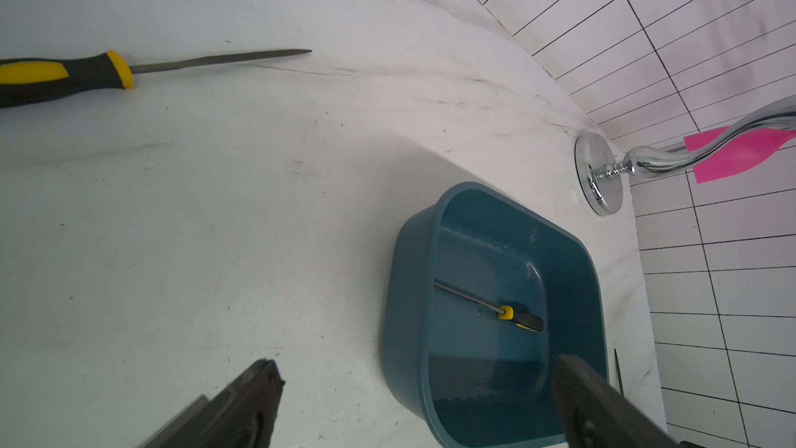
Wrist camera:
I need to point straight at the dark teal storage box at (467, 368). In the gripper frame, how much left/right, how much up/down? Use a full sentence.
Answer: To center the dark teal storage box at (467, 368) on the tool axis, the gripper moves 5.6cm to the right and 15.5cm down.
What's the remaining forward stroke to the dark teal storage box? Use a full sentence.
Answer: The remaining forward travel before the fingers are even with the dark teal storage box is 11.0cm.
